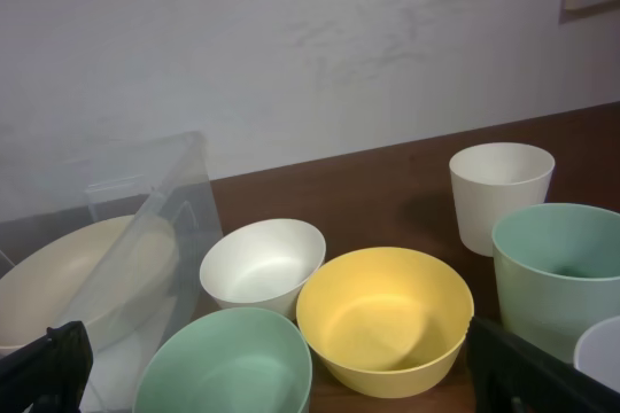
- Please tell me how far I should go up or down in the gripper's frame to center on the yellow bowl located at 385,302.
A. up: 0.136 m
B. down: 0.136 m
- B.
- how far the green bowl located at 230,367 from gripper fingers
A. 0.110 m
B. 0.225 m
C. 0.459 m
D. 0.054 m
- B.
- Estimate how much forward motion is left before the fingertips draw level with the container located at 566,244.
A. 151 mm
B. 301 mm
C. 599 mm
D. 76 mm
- A.
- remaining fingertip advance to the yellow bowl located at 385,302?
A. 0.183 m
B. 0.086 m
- A.
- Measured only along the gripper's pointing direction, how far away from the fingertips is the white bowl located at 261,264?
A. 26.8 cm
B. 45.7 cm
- A.
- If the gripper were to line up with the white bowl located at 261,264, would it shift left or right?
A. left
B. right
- A.
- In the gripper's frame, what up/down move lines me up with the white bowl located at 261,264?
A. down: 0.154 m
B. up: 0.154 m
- A.
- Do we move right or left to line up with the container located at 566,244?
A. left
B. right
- B.
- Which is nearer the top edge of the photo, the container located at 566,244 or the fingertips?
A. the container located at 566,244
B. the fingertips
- A.
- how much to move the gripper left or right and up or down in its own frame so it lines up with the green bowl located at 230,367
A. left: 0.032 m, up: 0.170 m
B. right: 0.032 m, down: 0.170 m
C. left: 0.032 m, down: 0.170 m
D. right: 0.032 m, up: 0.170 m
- C.
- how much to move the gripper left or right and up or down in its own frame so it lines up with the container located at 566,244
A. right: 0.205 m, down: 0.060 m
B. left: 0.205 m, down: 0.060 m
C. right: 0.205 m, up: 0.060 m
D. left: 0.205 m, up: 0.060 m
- A.
